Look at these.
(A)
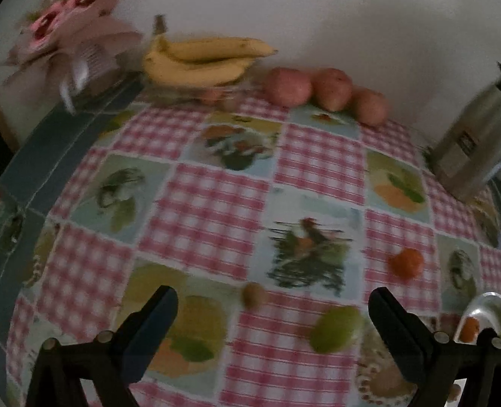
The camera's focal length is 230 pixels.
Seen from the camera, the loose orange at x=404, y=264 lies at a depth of 8.1 inches.
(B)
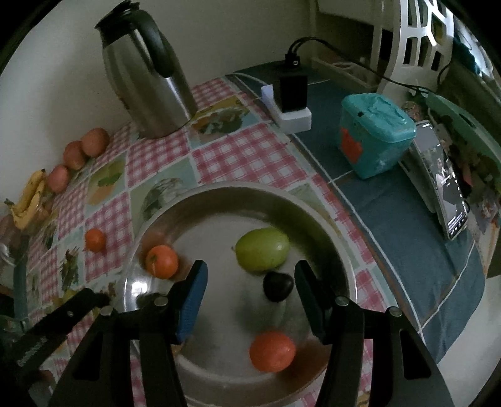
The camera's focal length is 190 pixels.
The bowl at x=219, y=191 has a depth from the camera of 7.9 inches.
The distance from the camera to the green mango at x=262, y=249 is 6.4 inches.
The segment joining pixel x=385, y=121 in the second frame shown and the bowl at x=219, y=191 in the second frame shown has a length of 7.7 inches.
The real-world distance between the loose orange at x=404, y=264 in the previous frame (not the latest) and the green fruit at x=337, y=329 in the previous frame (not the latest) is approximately 4.4 inches.
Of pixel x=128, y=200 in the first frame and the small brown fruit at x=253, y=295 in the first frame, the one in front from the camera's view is the small brown fruit at x=253, y=295 in the first frame.
